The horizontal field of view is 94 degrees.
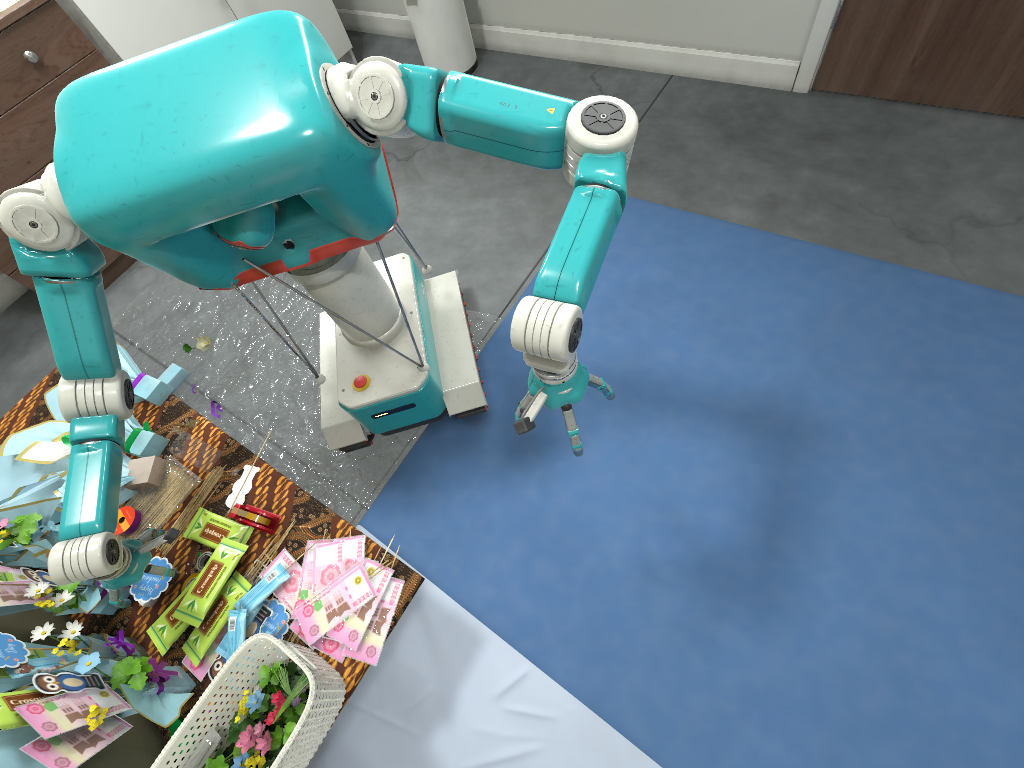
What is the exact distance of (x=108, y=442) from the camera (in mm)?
828

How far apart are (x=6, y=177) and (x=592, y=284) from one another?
82.46 inches

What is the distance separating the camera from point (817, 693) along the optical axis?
90.9cm

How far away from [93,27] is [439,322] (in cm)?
160.1

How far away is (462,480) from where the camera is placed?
125.1 cm

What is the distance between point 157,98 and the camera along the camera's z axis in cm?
65.7

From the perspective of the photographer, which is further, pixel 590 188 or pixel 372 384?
pixel 372 384

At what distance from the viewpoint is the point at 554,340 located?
0.52 metres

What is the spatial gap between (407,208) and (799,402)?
4.841 ft

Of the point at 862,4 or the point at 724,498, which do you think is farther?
the point at 862,4

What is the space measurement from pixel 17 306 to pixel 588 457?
2.46 metres

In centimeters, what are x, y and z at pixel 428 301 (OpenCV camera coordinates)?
(-24.6, -24.3, 140.0)

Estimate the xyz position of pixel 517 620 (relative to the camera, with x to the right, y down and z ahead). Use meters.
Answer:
(0.012, 0.530, 1.067)

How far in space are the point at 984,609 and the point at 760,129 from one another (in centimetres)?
152.6

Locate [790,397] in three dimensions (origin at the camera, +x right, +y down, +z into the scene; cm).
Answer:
(69.7, 3.4, 119.2)

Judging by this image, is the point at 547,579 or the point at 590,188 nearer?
the point at 590,188

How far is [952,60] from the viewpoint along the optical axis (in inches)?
57.05

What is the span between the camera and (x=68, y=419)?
0.83m

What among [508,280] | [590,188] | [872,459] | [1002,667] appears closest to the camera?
[590,188]

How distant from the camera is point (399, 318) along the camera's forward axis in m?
1.21

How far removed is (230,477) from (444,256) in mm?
969

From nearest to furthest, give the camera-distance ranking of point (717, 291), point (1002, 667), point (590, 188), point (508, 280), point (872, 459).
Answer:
1. point (590, 188)
2. point (1002, 667)
3. point (872, 459)
4. point (717, 291)
5. point (508, 280)

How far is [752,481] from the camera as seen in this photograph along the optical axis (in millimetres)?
1114
